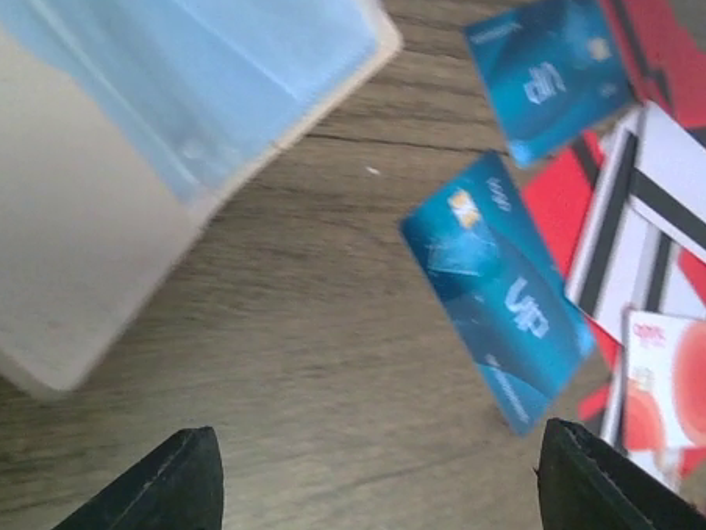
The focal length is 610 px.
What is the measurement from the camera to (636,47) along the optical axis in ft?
0.865

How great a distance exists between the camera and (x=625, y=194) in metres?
0.246

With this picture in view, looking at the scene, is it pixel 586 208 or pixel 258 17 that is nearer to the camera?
pixel 258 17

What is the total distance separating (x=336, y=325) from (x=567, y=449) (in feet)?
0.307

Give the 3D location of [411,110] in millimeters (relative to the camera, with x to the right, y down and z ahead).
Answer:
(19, -49, 192)

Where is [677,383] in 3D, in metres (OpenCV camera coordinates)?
(0.136, 0.050, 0.253)

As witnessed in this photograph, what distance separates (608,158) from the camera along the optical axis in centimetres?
24.3

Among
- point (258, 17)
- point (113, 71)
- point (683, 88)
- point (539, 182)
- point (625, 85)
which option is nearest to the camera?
point (113, 71)

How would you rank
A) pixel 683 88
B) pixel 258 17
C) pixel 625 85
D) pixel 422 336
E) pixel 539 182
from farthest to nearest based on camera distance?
1. pixel 683 88
2. pixel 625 85
3. pixel 539 182
4. pixel 422 336
5. pixel 258 17

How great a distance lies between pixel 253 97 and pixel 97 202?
0.161 ft

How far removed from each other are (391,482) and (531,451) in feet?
0.192

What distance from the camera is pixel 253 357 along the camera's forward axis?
0.158 meters

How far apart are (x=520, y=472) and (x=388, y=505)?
54 millimetres

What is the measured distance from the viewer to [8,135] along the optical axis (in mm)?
129

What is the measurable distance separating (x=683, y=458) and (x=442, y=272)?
0.488 ft

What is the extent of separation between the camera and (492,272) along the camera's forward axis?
20.4 cm

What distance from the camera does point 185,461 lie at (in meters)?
0.082

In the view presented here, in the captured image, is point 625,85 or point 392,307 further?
point 625,85

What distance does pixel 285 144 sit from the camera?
167 mm

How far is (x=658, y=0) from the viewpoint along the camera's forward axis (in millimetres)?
278

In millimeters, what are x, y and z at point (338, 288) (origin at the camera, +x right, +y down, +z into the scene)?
(-4, 6, 173)

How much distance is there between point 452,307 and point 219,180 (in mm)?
83

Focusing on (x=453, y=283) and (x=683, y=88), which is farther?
(x=683, y=88)
